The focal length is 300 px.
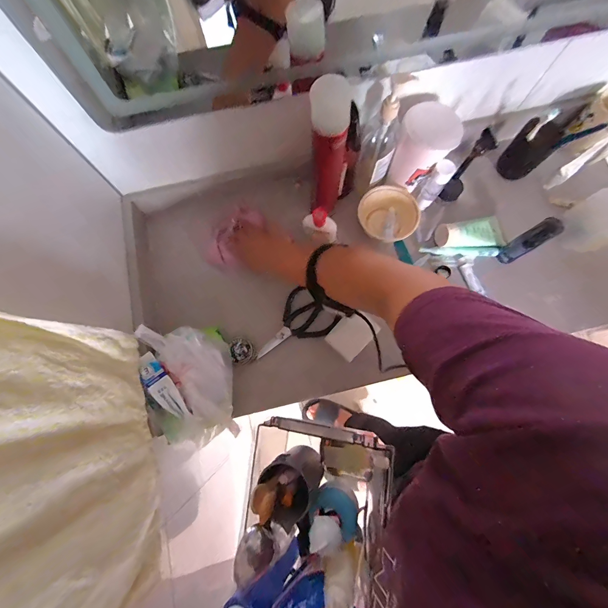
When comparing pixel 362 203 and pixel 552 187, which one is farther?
pixel 552 187

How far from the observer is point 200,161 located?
0.589 metres

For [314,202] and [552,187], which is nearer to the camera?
[314,202]

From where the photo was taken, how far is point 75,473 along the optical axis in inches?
11.40

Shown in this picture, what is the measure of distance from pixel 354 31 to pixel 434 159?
405 millimetres

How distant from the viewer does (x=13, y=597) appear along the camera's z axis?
21.3cm

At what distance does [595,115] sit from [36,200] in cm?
99.7

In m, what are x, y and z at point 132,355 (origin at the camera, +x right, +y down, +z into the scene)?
(-0.256, 0.076, 0.451)

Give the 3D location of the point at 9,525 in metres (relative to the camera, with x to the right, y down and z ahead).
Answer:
(-0.217, 0.163, 0.222)

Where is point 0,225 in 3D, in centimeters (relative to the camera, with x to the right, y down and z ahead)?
(-39.7, -10.3, 39.3)

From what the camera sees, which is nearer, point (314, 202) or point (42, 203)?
point (42, 203)

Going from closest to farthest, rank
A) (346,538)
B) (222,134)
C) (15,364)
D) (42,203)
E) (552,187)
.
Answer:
(15,364), (346,538), (42,203), (222,134), (552,187)

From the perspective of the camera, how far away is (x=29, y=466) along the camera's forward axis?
25.2 centimetres

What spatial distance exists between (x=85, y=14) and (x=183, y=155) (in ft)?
1.027

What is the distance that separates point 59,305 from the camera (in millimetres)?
443

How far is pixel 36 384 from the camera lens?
272mm

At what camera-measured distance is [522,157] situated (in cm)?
59.8

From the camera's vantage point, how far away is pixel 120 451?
347 mm

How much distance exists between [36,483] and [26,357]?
106 mm

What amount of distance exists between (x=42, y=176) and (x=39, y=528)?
1.489ft

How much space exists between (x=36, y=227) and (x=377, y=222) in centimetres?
56.8

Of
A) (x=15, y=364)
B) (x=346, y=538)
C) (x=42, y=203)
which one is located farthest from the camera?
(x=42, y=203)

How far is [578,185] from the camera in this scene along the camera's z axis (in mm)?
644
